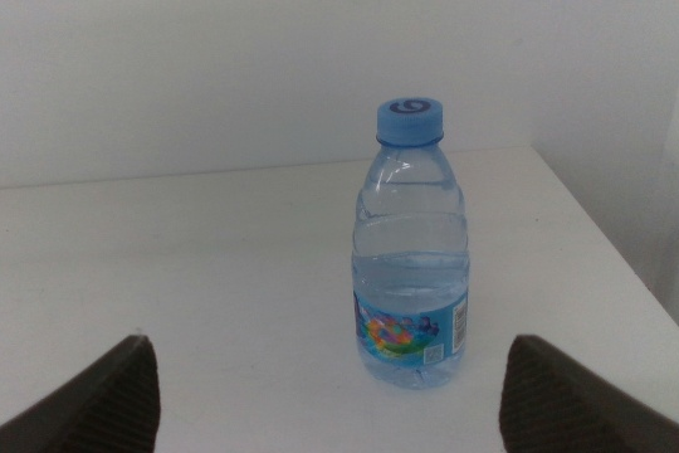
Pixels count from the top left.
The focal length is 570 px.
Q: is the blue cap thinner than 1 centimeter across
(yes/no)
A: No
Q: How wide does the hand have to open to take the bottle?
A: 5.8 centimeters, roughly.
Q: Compute the norm of the vector from the bottle at column 410, row 233 to the blue cap at column 410, row 115.
A: roughly 6.1 centimeters
Q: From the camera, how far is the bottle?
A: The bottle sits about 28.2 centimeters away.
